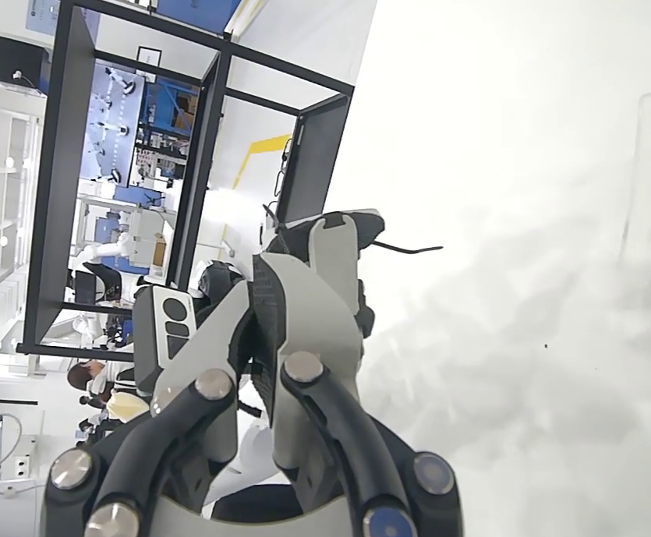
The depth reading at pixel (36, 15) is three hundred twenty-four centimetres.
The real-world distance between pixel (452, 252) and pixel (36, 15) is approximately four hundred ninety centimetres.
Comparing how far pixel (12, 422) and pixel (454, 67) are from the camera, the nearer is pixel (454, 67).
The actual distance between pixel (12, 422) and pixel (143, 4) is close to five hundred nineteen centimetres.
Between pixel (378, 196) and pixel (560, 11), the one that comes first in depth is pixel (560, 11).
